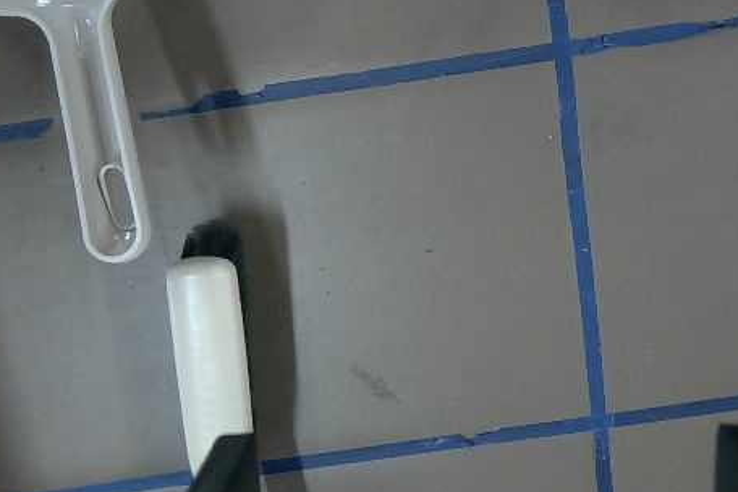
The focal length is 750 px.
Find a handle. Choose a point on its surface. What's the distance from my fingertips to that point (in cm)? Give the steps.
Where the fingertips would meet: pixel (481, 445), depth ≈ 16.0 cm
Handle: pixel (93, 102), depth ≈ 37.5 cm
Ahead = object depth - fingertip depth = 37.5 - 16.0 = 21.5 cm
Right of the fingertips ≈ -17.7 cm
Down from the fingertips ≈ -9.4 cm
Straight-line distance = √(ahead² + right² + down²) = √(21.5² + (-17.7)² + (-9.4)²) = 29.4 cm
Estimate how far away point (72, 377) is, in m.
0.476
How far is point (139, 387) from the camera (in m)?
0.478
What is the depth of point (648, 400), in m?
0.483
